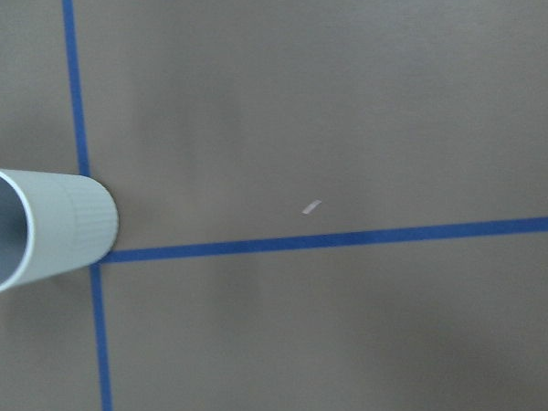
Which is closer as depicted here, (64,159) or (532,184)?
(532,184)

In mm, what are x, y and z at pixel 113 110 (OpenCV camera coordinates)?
(-133, -79, 351)

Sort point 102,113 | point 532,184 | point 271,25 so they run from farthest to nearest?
1. point 102,113
2. point 271,25
3. point 532,184

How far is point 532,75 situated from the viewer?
0.930 ft

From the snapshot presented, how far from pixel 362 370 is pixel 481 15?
0.268 metres

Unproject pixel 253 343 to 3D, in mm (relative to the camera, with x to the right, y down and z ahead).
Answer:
(-16, 109, 333)

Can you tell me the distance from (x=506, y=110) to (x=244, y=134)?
7.38 inches

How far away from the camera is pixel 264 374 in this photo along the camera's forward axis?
33.2 centimetres

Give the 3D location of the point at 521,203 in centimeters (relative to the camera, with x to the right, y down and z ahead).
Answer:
(17.1, -0.2, 28.8)

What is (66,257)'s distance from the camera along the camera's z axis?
0.972ft

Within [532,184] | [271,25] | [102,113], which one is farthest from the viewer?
[102,113]

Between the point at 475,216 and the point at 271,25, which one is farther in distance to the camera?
the point at 271,25

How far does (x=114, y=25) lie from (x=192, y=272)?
213mm

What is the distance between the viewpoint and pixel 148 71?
1.126ft

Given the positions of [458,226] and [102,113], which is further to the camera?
[102,113]

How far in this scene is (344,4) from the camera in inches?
12.14

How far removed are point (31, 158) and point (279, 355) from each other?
0.270 m

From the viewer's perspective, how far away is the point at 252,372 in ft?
1.097

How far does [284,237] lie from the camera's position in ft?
1.065

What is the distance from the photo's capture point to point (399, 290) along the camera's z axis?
0.308 metres

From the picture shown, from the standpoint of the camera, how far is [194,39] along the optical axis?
334mm

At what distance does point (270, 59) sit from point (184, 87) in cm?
7.3

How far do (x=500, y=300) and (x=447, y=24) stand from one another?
0.646 ft
